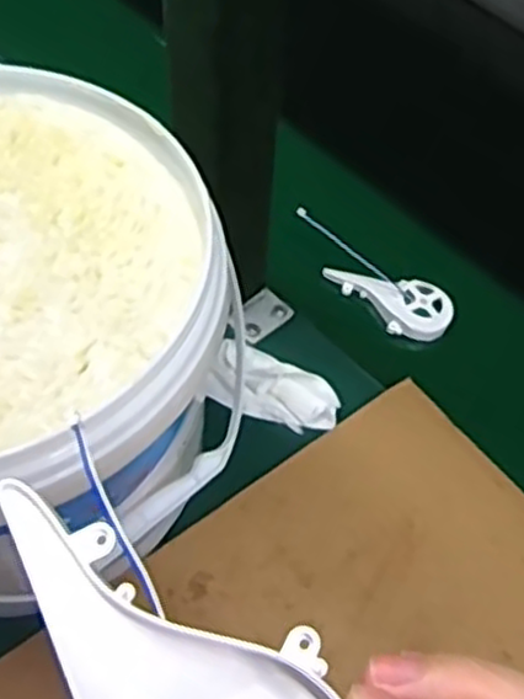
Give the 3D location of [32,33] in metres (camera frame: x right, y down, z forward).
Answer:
(-0.227, -0.313, 0.845)

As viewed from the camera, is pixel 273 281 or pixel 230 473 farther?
pixel 273 281

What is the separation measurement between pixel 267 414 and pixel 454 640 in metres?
0.17

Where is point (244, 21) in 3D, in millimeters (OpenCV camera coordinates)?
(-8, -160, 410)

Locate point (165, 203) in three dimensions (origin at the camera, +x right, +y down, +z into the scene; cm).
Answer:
(-4.6, -6.9, 40.3)

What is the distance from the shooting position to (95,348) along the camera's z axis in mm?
357

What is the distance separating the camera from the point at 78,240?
1.290ft

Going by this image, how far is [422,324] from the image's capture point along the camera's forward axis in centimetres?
58.2

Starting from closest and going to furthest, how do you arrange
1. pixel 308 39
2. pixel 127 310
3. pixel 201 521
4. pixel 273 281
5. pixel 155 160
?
pixel 127 310, pixel 155 160, pixel 201 521, pixel 273 281, pixel 308 39

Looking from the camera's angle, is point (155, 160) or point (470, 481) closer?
point (155, 160)

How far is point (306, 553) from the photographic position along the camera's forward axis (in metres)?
0.47

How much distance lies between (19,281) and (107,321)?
42mm

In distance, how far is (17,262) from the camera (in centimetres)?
37.2

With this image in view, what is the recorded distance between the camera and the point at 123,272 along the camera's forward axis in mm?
384

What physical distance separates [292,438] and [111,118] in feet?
0.72

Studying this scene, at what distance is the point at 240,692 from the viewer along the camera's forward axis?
0.17 meters

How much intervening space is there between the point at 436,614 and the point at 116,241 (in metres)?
0.26

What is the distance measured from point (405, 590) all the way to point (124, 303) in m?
0.23

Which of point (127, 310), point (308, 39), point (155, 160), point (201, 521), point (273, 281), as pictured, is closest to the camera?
point (127, 310)

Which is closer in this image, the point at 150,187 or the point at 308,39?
the point at 150,187

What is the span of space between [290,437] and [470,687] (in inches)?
14.33

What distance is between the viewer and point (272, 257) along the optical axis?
1.997 ft

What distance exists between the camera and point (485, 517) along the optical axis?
1.614 ft
